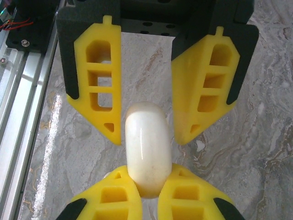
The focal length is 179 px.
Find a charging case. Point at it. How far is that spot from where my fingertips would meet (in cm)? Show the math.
Where the fingertips would meet: at (149, 177), depth: about 9.3 cm
Charging case: at (147, 151), depth: about 7.2 cm
Ahead = object depth - fingertip depth = 7.2 - 9.3 = -2.1 cm
Right of the fingertips: about -0.1 cm
Down from the fingertips: about -1.9 cm
Straight-line distance = sqrt(ahead^2 + right^2 + down^2) = sqrt((-2.1)^2 + (-0.1)^2 + (-1.9)^2) = 2.8 cm
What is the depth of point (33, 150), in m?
0.290
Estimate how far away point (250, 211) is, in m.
0.318
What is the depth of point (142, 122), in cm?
7.7
